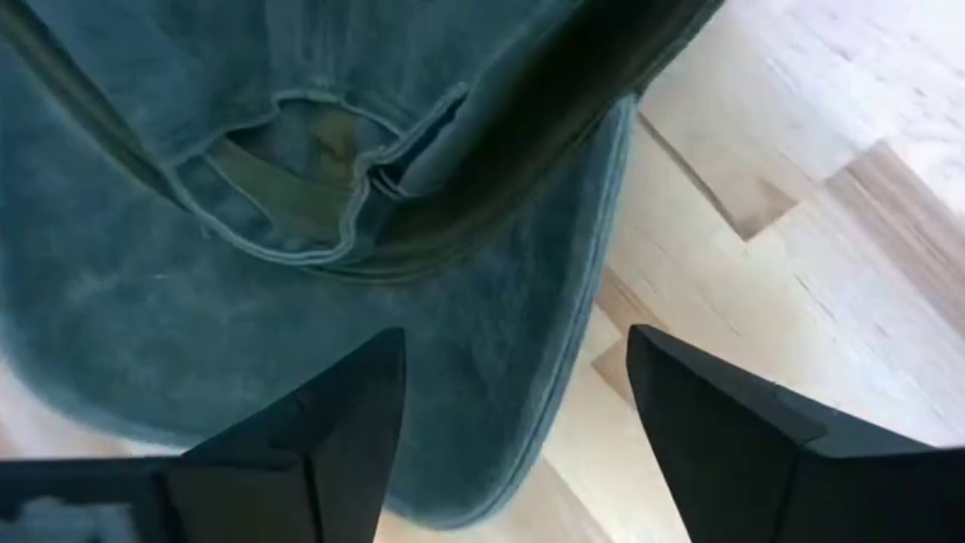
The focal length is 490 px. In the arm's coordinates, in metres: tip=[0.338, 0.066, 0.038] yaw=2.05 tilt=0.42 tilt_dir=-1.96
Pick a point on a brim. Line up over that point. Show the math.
Brim: at (454, 303)
Going straight down, the gripper lands at: (534, 344)
Offset right in the image ≈ -0.025 m
Offset up in the image ≈ 0.008 m
Image right, in the arm's axes = (cos(yaw), sin(yaw)) = (cos(2.05), sin(2.05)) = (-0.461, 0.887)
Image up, in the arm's axes = (-sin(yaw), cos(yaw)) = (-0.887, -0.461)
Move = offset right × image right + offset up × image up = -0.025 × (-0.461, 0.887) + 0.008 × (-0.887, -0.461) = (0.004, -0.026) m
New position = tip + move = (0.338, 0.066) + (0.004, -0.026) = (0.342, 0.040) m
Distance to move = √(0.004² + (-0.026)²) = 0.026 m
Lined up before the move (within 0.02 m)? 0.026 ≥ 0.02, so no
